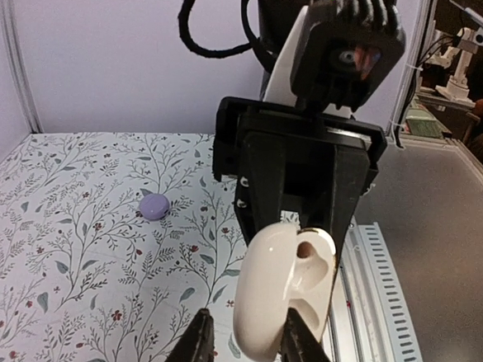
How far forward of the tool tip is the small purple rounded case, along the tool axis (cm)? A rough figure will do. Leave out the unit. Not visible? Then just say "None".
30
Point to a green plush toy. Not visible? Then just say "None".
None
